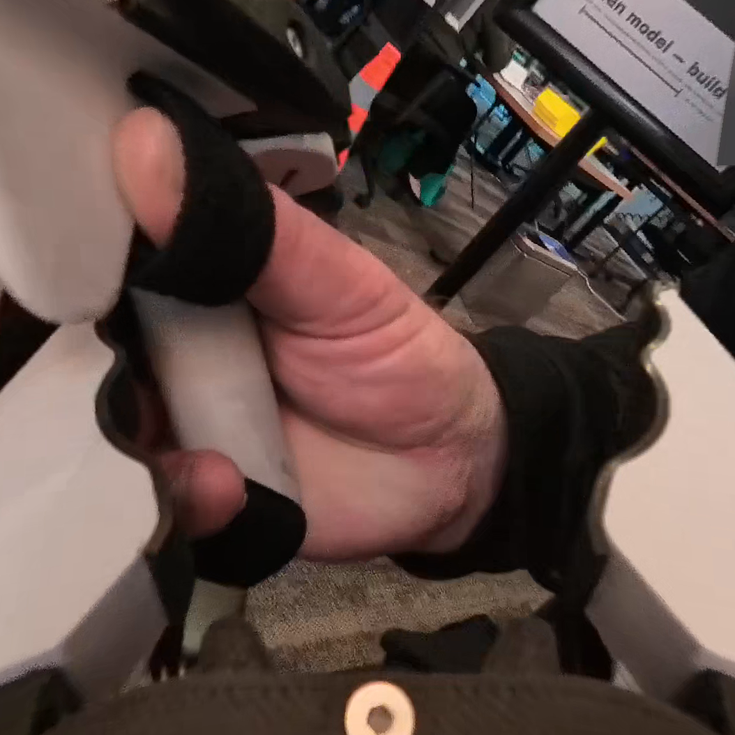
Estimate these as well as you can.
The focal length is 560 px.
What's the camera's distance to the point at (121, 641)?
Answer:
about 6.8 centimeters
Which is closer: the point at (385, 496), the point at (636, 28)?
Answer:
the point at (385, 496)
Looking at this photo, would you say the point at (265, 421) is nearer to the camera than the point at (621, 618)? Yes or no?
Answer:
no
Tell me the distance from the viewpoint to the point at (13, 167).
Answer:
about 7.5 centimeters
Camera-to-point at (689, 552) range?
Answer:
about 6.8 centimeters
